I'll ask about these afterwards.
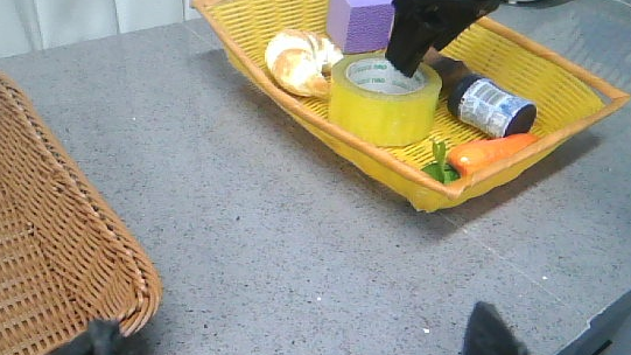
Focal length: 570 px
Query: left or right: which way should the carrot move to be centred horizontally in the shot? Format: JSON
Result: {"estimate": "left"}
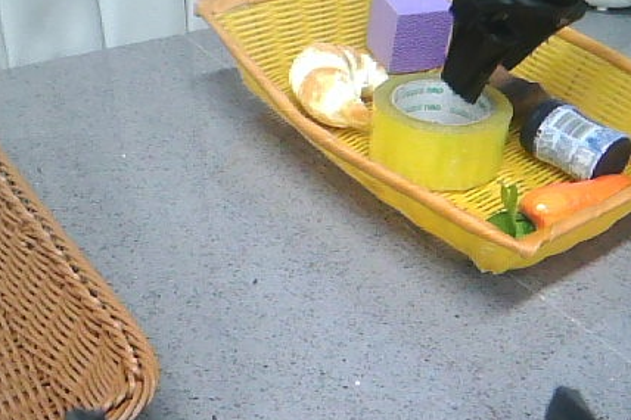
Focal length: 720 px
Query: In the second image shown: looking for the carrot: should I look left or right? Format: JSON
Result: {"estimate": "right"}
